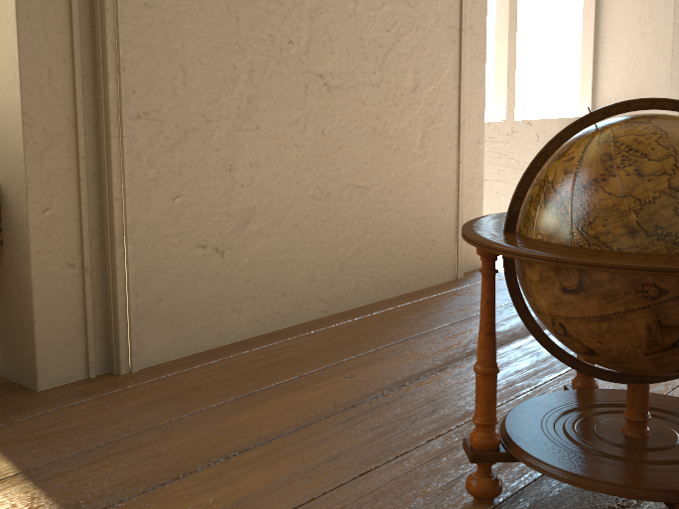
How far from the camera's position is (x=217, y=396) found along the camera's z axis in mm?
4303

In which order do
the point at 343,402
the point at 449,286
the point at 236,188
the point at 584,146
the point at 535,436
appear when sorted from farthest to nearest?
the point at 449,286 > the point at 236,188 > the point at 343,402 > the point at 535,436 > the point at 584,146

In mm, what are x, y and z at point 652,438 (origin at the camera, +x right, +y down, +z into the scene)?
(1117, 654, 3174)

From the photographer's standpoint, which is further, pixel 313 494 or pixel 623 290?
pixel 313 494

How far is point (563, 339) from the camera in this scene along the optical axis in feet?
9.94

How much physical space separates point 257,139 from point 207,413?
1.77 metres

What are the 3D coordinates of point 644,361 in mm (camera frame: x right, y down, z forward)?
(987, 346, 2866)

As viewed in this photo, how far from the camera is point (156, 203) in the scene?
466 centimetres

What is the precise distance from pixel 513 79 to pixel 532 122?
615 mm

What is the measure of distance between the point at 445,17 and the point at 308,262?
218cm

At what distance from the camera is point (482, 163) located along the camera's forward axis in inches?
282

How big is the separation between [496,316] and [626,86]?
5.52 m

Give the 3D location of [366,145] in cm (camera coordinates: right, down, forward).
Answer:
(18, -73, 590)

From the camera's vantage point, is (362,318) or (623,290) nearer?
(623,290)

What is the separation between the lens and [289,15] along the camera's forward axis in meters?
5.22

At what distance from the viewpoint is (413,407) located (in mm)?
4152

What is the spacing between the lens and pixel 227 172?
5.01 meters

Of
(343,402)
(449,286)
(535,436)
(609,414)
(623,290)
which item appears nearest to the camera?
(623,290)

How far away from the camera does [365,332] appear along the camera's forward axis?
213 inches

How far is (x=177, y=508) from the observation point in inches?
125

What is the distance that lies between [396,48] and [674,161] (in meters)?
3.54

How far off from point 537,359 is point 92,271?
2431mm

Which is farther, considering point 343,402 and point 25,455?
point 343,402
